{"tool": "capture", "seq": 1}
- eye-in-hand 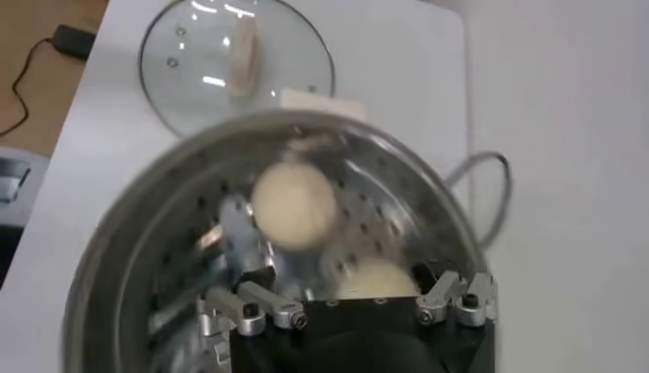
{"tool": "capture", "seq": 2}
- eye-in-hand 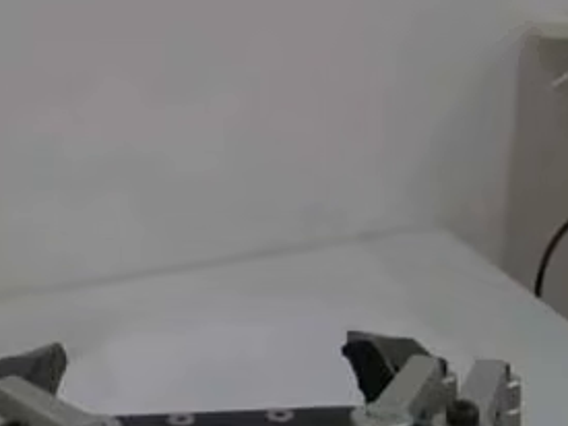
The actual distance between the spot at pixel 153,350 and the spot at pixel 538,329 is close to 12.4in.
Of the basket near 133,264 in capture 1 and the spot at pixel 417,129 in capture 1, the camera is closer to the basket near 133,264 in capture 1.
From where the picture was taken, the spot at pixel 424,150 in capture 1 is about 21.1in away.
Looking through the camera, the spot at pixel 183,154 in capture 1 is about 9.3in away.
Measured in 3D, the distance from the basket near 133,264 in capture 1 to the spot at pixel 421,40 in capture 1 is 22.9in.
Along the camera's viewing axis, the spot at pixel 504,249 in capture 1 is 20.2in out.
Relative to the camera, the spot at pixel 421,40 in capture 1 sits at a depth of 24.0in.
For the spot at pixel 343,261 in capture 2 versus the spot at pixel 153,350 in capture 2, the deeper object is the spot at pixel 343,261 in capture 2.
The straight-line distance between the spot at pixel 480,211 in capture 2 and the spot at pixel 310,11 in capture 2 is 12.4in.
